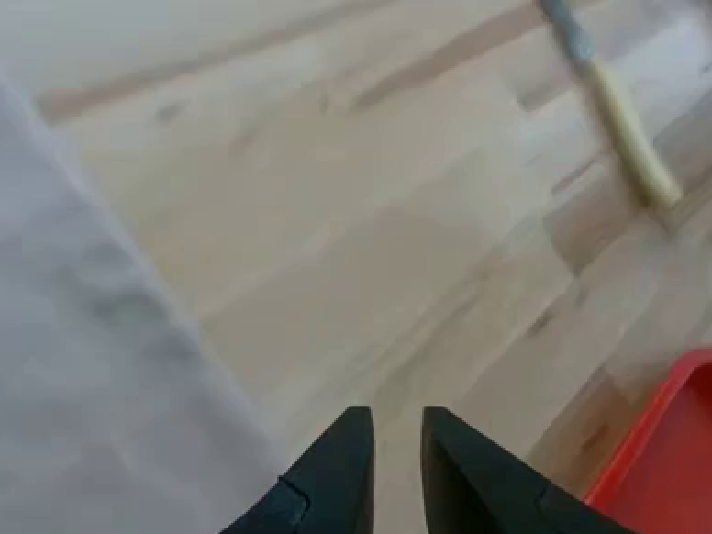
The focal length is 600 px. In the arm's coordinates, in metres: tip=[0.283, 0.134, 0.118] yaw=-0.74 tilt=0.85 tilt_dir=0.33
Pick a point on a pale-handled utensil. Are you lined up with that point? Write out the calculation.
Pale-handled utensil: pixel (617, 120)
Where the gripper would land if it went straight down: (213, 498)
Error right in the image ≈ 0.238 m
Error up in the image ≈ 0.248 m
Image right, in the arm's axes = (cos(yaw), sin(yaw)) = (cos(-0.74), sin(-0.74)) = (0.738, -0.674)
Image up, in the arm's axes = (-sin(yaw), cos(yaw)) = (0.674, 0.738)
Move = error right × image right + error up × image up = 0.238 × (0.738, -0.674) + 0.248 × (0.674, 0.738) = (0.343, 0.023) m
Goal = tip + move = (0.283, 0.134) + (0.343, 0.023) = (0.626, 0.157) m
Length of the move = √(0.343² + 0.023²) = 0.344 m
Lined up (within 0.02 m)? 0.344 ≥ 0.02, so no
